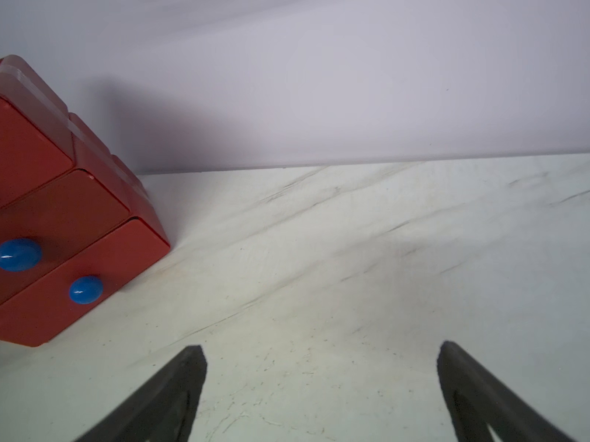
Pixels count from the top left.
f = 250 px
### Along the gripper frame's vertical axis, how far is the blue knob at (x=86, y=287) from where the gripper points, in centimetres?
11.5 cm down

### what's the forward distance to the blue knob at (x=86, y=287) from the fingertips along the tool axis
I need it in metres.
0.162 m

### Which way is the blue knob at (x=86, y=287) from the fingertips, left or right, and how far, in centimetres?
27.5 cm to the left

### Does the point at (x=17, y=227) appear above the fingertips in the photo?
yes

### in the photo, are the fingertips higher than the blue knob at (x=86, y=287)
no

